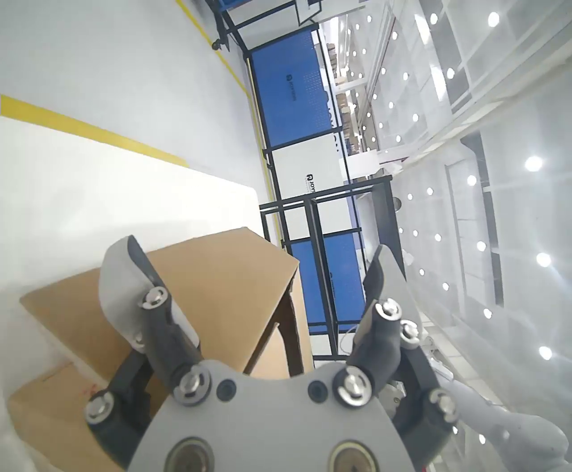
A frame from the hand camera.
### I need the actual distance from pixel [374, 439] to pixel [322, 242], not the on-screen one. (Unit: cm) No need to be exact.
My estimate is 126 centimetres.

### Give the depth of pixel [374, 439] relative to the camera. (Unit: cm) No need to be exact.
5 centimetres.

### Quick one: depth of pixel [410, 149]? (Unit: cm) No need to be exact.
Pixel [410, 149] sits about 489 centimetres away.

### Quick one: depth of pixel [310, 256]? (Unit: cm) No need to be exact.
Pixel [310, 256] sits about 311 centimetres away.

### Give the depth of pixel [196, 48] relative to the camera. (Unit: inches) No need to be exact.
It's roughly 67 inches from the lens.

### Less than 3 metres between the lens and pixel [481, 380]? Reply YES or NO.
NO

